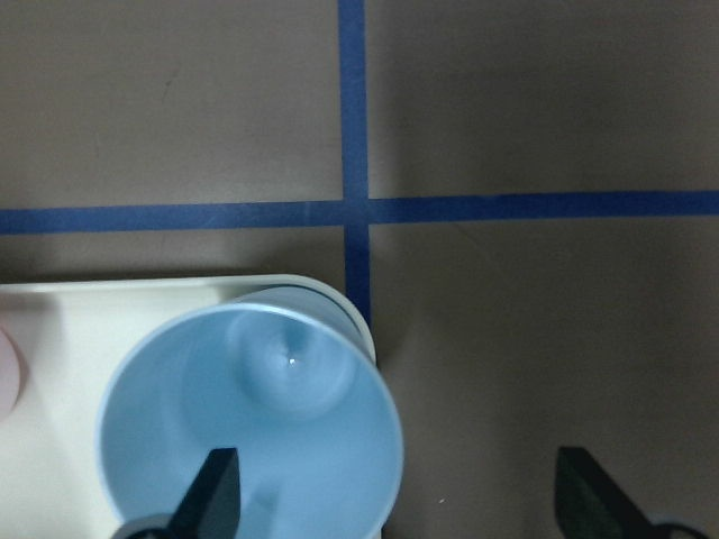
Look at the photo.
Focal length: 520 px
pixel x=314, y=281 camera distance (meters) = 0.20
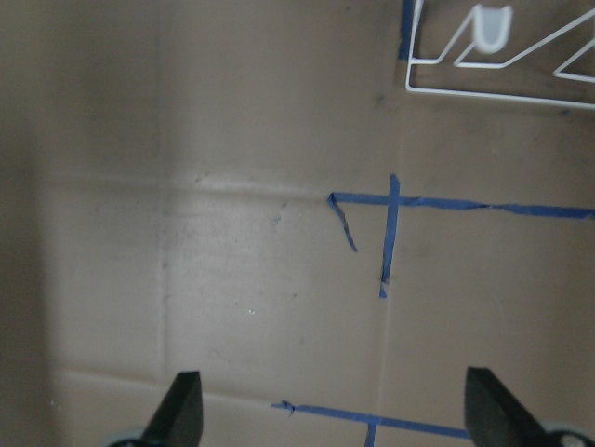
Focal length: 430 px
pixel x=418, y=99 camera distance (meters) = 0.41
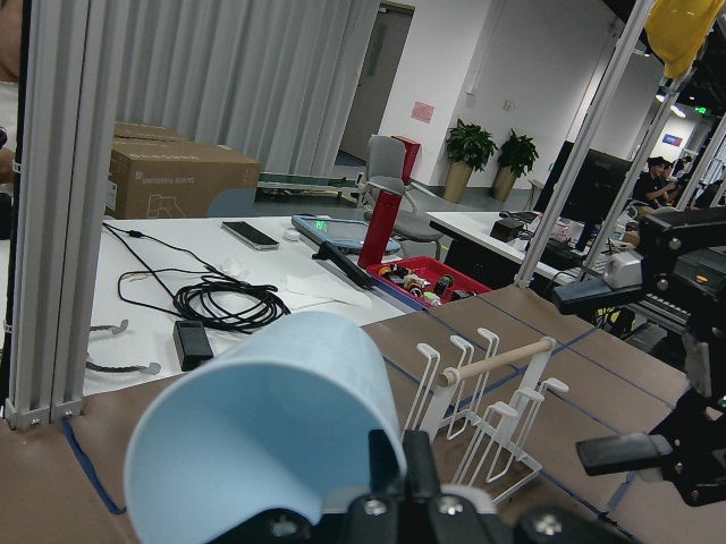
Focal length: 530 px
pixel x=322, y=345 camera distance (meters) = 0.16
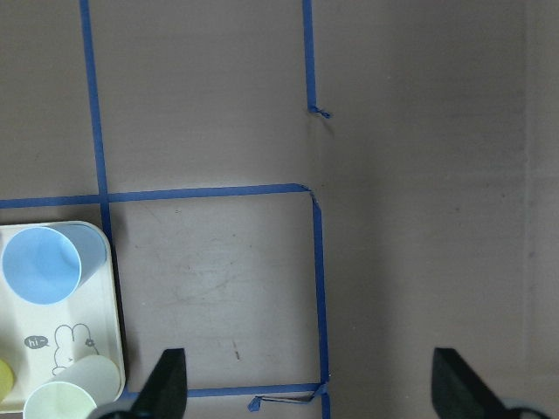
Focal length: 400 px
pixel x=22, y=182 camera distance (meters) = 0.46
